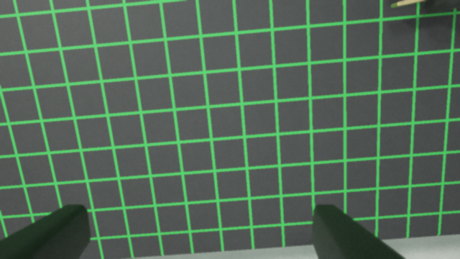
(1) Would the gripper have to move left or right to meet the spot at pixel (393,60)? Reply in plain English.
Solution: With respect to the fingers, the spot at pixel (393,60) is located on the right.
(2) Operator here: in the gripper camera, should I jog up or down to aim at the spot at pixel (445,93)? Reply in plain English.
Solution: In image space, the end effector points at the spot at pixel (445,93) after moving up.
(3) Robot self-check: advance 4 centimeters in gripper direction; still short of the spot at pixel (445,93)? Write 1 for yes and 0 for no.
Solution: 1
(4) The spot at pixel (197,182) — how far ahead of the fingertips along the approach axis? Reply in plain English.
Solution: Ignoring sideways offset, the spot at pixel (197,182) is ahead of the fingertips along the gripper's axis by 7.4 centimeters.
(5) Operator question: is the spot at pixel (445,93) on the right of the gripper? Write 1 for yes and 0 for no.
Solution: 1
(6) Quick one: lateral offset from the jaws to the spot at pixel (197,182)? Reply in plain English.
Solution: Measured left/right from the fingertips, the spot at pixel (197,182) sits 1.0 centimeters left.
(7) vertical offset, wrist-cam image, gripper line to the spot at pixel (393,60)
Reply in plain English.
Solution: On the wrist cam picture, the spot at pixel (393,60) is away from where the fingers aim, vertically, by 4.5 centimeters up.
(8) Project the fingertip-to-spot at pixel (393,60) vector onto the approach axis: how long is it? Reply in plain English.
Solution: The axial distance from the jaws to the spot at pixel (393,60) is 7.6 centimeters.
